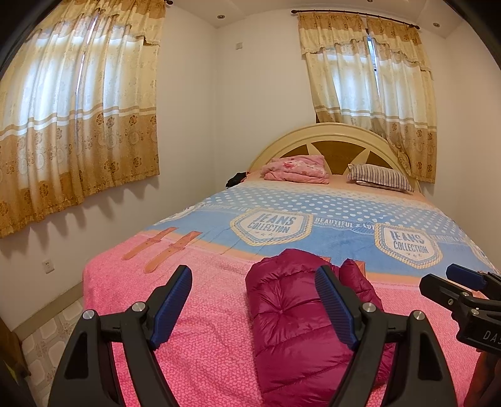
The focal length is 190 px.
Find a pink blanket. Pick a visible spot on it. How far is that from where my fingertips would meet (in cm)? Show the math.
Where the fingertips would meet: pixel (252, 264), depth ≈ 13.1 cm
Pink blanket: pixel (298, 168), depth ≈ 151.0 cm
Forward = object depth - fingertip depth = 151.0 - 13.1 = 137.9 cm
Right of the fingertips ≈ 37.2 cm
Down from the fingertips ≈ -40.8 cm
Total distance = √(forward² + right² + down²) = √(137.9² + 37.2² + (-40.8)²) = 148.5 cm
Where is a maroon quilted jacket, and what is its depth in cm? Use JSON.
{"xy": [301, 361], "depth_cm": 18.4}
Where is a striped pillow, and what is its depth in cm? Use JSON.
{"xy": [364, 174], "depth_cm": 141.2}
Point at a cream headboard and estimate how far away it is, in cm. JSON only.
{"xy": [343, 144], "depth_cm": 164.9}
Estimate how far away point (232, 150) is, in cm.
220.8
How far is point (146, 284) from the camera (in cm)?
40.8
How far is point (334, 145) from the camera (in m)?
1.691
